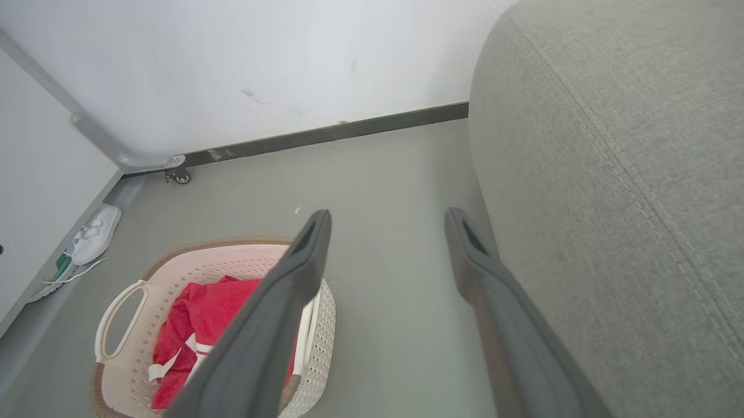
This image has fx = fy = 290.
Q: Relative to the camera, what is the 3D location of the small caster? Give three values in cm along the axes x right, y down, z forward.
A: (-52.4, -8.7, 77.0)
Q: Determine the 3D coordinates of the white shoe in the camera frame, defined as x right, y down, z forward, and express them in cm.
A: (-68.5, 8.5, 67.2)
